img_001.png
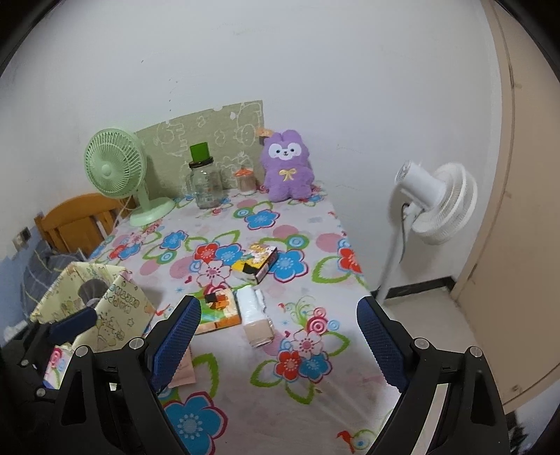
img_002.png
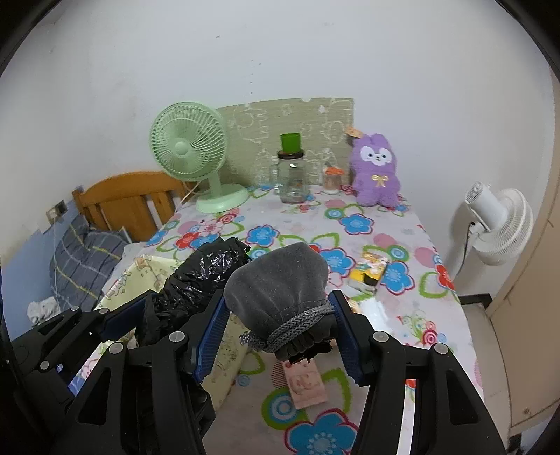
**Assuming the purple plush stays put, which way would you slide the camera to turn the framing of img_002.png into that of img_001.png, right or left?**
right

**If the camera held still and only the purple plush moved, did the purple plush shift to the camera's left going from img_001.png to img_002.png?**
no

